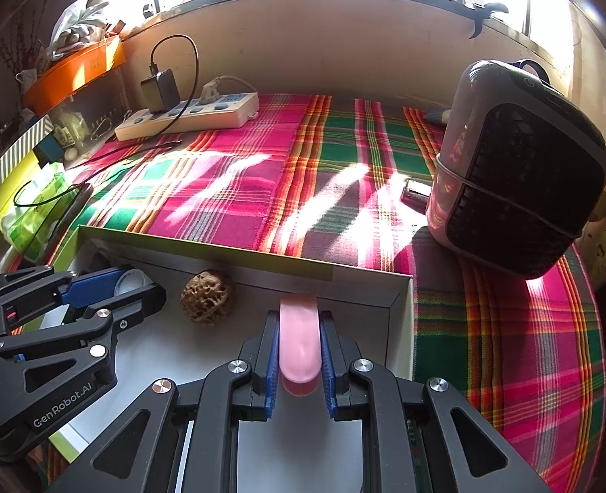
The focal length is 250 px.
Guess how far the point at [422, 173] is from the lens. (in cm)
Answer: Roughly 21.5 centimetres
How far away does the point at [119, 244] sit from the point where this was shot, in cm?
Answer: Roughly 14.2 centimetres
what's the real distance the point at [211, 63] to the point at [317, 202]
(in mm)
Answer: Roughly 398 millimetres
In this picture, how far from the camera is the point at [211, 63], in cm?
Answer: Roughly 35.1 centimetres
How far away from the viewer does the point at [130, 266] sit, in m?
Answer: Roughly 0.143 metres
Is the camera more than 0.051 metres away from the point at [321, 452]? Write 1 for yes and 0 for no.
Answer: 1
